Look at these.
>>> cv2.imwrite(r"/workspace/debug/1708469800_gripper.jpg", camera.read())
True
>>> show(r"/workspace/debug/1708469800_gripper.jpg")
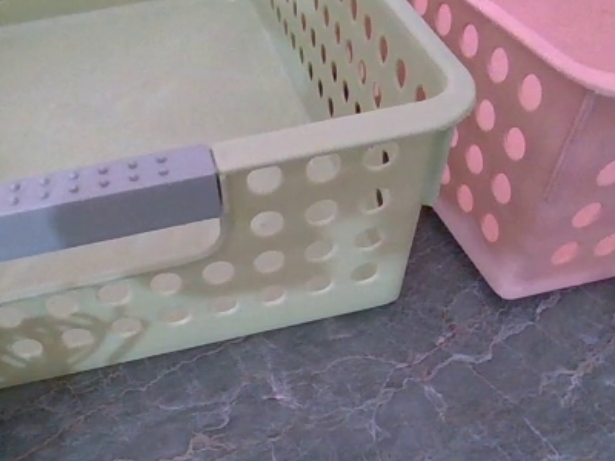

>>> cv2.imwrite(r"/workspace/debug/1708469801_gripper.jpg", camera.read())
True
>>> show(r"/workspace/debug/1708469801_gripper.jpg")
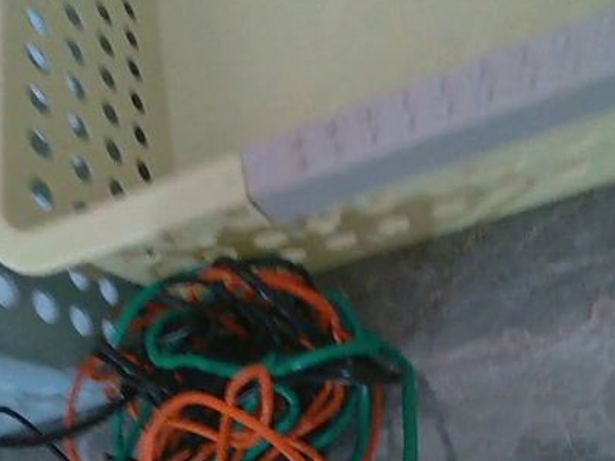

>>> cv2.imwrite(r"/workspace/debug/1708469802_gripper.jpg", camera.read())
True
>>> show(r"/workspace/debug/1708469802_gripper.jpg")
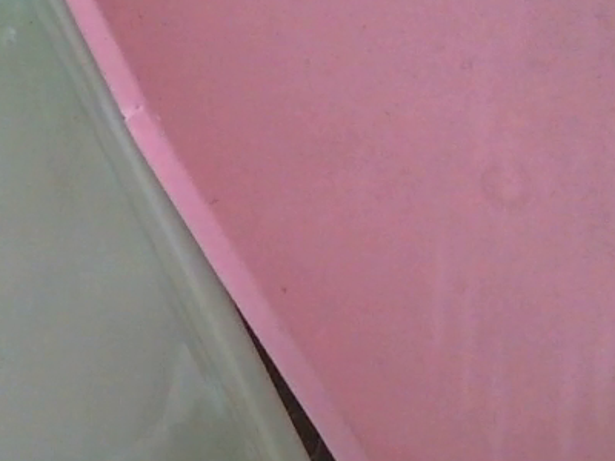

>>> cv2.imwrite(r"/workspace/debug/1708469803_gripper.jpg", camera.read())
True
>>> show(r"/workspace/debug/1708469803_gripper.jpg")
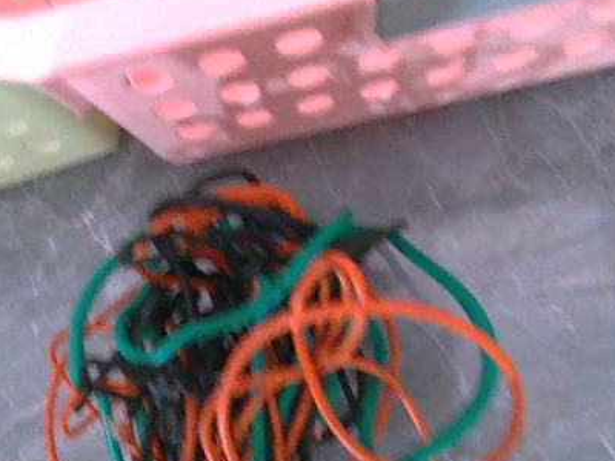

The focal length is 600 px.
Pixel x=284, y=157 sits 16.8 cm from the camera.
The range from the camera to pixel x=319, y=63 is 11.7 cm.
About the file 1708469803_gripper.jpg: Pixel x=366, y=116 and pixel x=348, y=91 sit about 2.0 cm from each other.
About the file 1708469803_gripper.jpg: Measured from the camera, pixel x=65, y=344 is 16.7 cm away.
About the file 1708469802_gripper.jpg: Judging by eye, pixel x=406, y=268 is 20.0 cm from the camera.
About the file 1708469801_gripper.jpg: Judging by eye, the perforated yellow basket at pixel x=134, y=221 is 11.8 cm from the camera.
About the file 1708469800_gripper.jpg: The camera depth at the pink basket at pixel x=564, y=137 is 15.1 cm.
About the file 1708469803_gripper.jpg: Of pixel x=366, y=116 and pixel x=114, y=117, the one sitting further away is pixel x=366, y=116.
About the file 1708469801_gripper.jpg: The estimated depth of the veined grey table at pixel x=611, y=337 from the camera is 15.6 cm.
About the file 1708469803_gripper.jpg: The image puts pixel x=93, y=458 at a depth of 16.0 cm.
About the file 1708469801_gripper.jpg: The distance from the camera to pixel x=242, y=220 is 12.2 cm.
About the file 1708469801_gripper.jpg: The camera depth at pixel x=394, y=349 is 16.7 cm.
